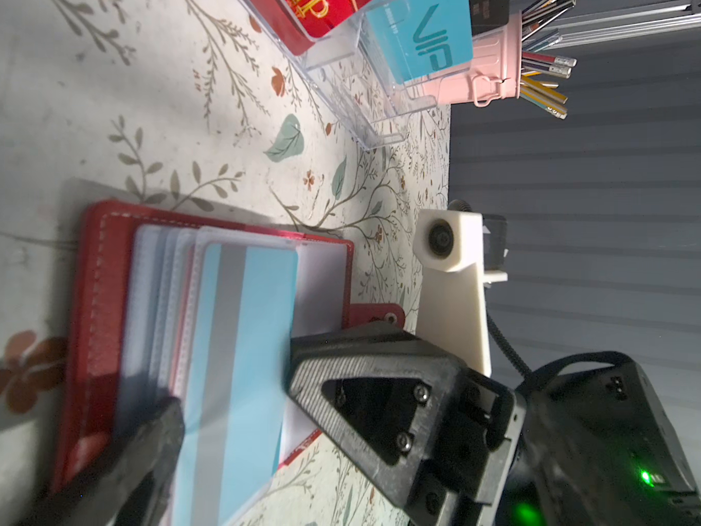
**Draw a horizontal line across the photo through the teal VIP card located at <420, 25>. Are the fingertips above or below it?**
Below

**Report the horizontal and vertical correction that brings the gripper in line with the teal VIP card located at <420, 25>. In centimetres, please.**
4.4 cm right; 9.1 cm up

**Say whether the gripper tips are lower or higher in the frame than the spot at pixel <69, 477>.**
Higher

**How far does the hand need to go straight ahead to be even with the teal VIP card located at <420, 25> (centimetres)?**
About 16.7 cm

